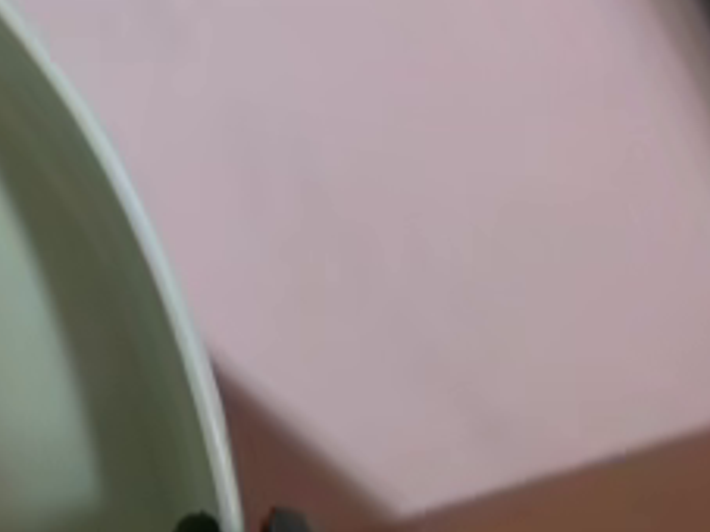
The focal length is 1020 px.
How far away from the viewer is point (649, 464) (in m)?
0.762

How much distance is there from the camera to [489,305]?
685 millimetres

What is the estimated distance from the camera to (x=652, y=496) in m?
0.751

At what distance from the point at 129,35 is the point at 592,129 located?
10.43 inches

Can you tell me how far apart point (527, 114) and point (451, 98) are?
45 millimetres

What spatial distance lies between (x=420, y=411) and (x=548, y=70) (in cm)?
29.7

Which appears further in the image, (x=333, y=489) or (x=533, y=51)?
(x=333, y=489)

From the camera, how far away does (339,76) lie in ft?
1.797

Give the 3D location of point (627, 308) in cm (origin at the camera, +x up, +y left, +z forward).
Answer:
(-2.7, -17.6, 70.0)

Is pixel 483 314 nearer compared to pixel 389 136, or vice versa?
pixel 389 136

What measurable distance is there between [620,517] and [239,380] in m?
0.285

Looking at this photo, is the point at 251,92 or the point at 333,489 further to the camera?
the point at 333,489

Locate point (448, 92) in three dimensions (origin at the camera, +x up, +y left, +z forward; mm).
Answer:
(95, -49, 563)

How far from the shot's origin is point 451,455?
2.631 feet

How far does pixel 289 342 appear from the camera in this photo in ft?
2.290

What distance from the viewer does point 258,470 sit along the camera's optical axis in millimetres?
708

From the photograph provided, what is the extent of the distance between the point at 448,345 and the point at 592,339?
0.097m

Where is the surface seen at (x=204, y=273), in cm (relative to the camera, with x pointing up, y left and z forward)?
(-0.5, 9.7, 64.4)

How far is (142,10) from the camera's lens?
505 mm

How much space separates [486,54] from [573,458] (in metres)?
0.383

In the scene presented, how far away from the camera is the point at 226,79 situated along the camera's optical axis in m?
0.541
